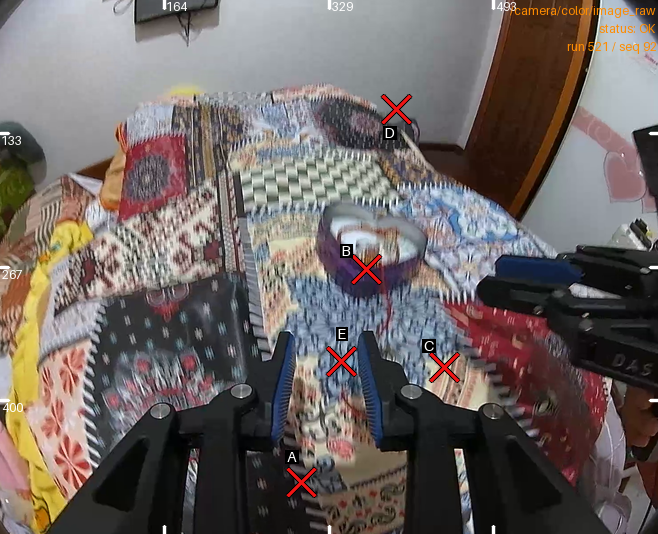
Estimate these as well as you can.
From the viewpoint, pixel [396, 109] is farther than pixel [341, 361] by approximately 1.439 m.
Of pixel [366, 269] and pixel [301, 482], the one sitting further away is pixel [366, 269].
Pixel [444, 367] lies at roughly 0.167 m from the camera.
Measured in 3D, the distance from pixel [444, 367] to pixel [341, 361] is 0.072 m.
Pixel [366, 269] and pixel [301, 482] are 0.151 m apart.
